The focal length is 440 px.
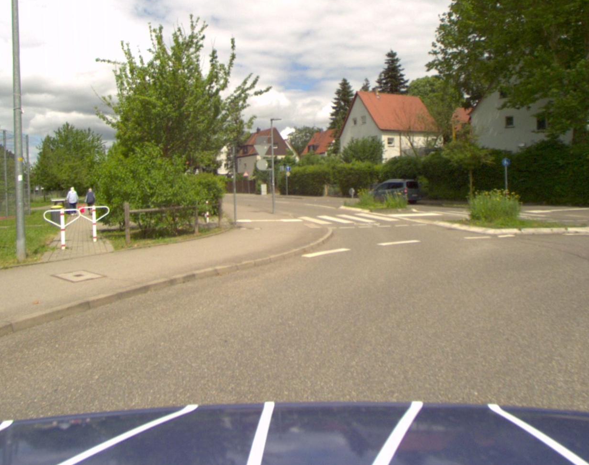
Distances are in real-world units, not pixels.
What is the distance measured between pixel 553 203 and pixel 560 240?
1524cm

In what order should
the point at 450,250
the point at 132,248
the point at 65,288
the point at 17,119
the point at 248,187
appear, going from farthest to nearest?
the point at 248,187 > the point at 450,250 > the point at 132,248 > the point at 17,119 > the point at 65,288

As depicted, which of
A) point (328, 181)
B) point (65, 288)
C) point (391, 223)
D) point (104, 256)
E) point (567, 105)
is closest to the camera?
point (65, 288)

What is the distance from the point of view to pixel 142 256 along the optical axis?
953 cm

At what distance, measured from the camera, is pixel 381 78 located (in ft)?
226

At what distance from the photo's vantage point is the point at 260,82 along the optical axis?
44.8ft

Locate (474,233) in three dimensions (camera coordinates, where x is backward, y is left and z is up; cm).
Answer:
(-1422, -565, 3)

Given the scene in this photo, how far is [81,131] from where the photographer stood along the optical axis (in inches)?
2935

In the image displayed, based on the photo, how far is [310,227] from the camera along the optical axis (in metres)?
17.1

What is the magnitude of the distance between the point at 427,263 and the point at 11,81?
28.8ft

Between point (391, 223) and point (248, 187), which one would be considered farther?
point (248, 187)

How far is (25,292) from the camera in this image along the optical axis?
643 centimetres

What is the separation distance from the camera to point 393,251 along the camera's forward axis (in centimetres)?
1091

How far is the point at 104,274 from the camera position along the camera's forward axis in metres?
7.64

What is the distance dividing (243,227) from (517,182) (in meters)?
18.8

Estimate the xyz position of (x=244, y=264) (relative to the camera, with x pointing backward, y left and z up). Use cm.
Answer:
(-872, 103, -60)

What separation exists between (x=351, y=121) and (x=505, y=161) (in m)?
28.2

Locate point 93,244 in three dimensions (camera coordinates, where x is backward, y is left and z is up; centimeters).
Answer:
(-1100, 518, -27)

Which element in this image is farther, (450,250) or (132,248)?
(450,250)

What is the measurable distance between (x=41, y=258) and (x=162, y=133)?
18.7 feet

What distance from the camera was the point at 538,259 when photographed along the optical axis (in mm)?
9577

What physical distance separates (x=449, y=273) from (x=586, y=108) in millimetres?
22575

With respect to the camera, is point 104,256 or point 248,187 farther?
point 248,187
